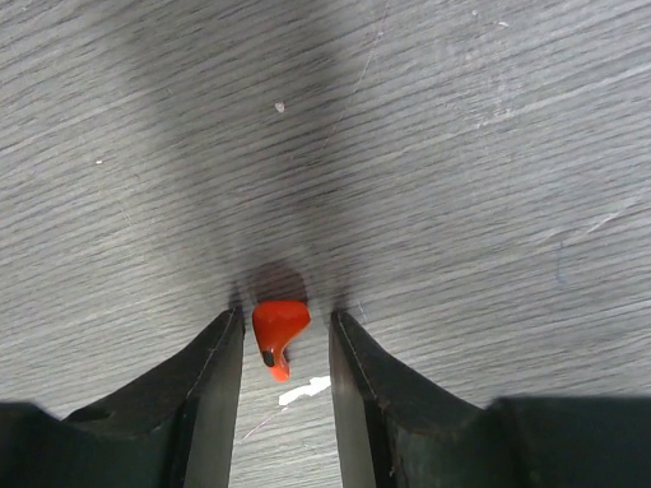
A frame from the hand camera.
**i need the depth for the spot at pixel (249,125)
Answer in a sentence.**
Measured from the camera, the spot at pixel (249,125) is 11.9cm away.

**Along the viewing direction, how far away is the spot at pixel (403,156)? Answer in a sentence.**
The spot at pixel (403,156) is at a depth of 12.4cm.

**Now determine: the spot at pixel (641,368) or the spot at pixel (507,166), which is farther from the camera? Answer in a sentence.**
Of the spot at pixel (641,368) and the spot at pixel (507,166), the camera is farther from the spot at pixel (641,368).

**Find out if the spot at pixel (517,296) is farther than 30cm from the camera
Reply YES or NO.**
NO

